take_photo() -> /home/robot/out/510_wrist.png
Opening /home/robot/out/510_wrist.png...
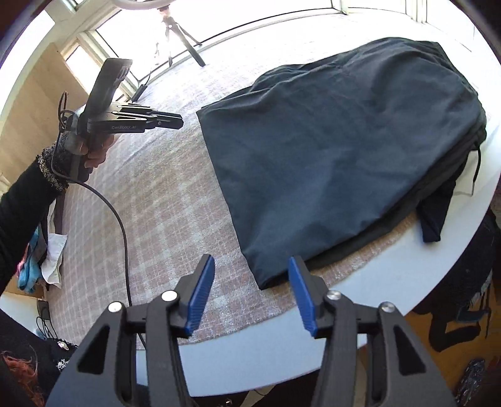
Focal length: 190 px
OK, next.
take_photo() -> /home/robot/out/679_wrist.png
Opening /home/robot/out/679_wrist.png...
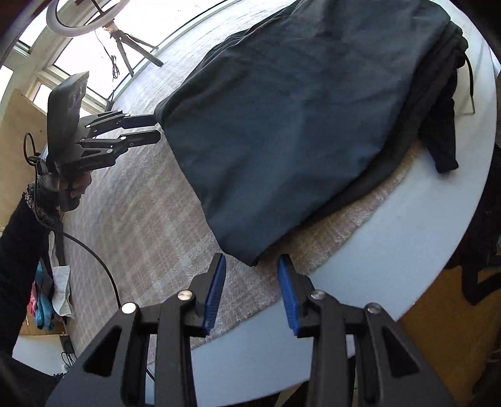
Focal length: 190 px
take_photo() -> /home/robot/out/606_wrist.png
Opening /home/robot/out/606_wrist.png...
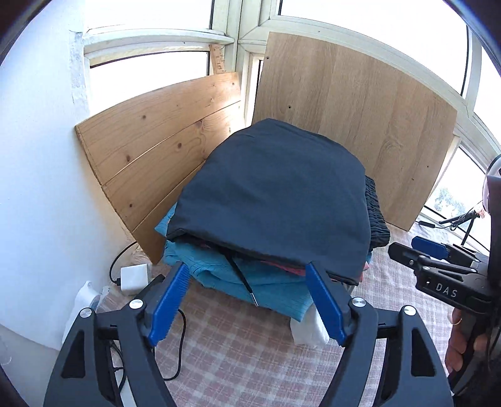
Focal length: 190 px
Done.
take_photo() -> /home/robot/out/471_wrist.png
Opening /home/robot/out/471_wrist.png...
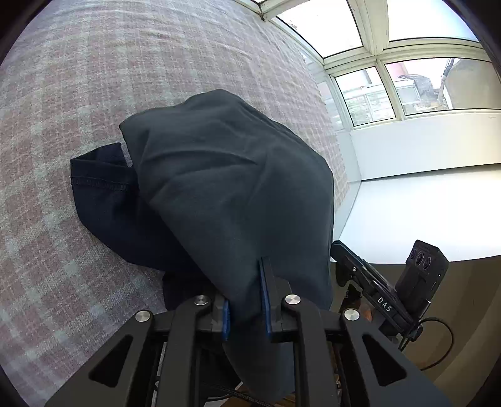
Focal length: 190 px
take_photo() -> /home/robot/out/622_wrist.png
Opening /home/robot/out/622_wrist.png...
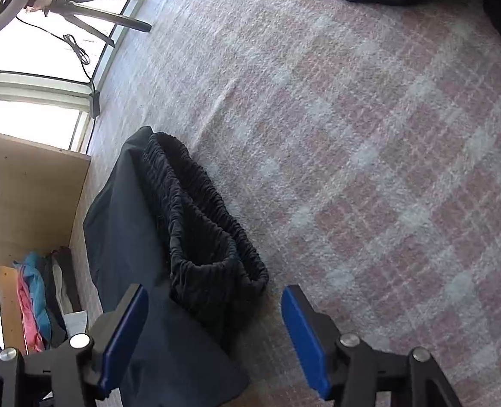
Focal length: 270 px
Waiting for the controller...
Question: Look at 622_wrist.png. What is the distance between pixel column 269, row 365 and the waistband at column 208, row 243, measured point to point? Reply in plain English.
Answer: From pixel column 269, row 365 to the waistband at column 208, row 243 it is 8.5 centimetres.

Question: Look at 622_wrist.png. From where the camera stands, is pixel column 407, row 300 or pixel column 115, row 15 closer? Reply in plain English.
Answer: In the comparison between pixel column 407, row 300 and pixel column 115, row 15, the closer to the camera is pixel column 407, row 300.

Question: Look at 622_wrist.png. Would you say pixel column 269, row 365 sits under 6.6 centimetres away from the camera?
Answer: no

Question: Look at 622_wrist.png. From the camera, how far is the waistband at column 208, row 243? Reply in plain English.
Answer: Along the camera's viewing axis, the waistband at column 208, row 243 is 15.4 centimetres out.

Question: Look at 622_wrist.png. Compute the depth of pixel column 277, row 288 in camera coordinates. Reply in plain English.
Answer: The camera is separated from pixel column 277, row 288 by 14.4 centimetres.

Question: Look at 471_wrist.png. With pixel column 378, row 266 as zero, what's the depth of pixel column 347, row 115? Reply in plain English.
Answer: The depth gap between pixel column 378, row 266 and the farther pixel column 347, row 115 is 58.4 centimetres.

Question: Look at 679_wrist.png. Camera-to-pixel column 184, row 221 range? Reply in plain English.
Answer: Pixel column 184, row 221 sits 20.6 centimetres from the camera.

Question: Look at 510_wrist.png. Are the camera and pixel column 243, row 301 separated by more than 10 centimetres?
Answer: yes

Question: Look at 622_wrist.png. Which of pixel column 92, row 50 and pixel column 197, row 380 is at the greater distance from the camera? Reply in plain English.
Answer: Of pixel column 92, row 50 and pixel column 197, row 380, the one farther from the camera is pixel column 92, row 50.

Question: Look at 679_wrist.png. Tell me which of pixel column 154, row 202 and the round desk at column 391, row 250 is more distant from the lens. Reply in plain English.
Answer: Checking pixel column 154, row 202 against the round desk at column 391, row 250, the farther from the camera turns out to be pixel column 154, row 202.

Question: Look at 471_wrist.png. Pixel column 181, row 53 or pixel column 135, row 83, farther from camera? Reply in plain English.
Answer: Between pixel column 181, row 53 and pixel column 135, row 83, the one lying at greater depth is pixel column 181, row 53.

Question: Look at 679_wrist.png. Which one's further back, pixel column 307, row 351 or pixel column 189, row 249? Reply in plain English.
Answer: Between pixel column 189, row 249 and pixel column 307, row 351, the one that lies farther from the camera is pixel column 189, row 249.

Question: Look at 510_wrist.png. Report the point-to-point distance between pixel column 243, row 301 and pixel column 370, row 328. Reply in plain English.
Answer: As the crow flies, pixel column 243, row 301 to pixel column 370, row 328 is 13.6 centimetres.

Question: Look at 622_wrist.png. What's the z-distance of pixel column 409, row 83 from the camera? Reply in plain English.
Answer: The range from the camera to pixel column 409, row 83 is 10.0 centimetres.

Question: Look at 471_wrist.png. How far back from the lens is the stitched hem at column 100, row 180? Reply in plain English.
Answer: By my estimate, the stitched hem at column 100, row 180 is 10.8 centimetres from the camera.

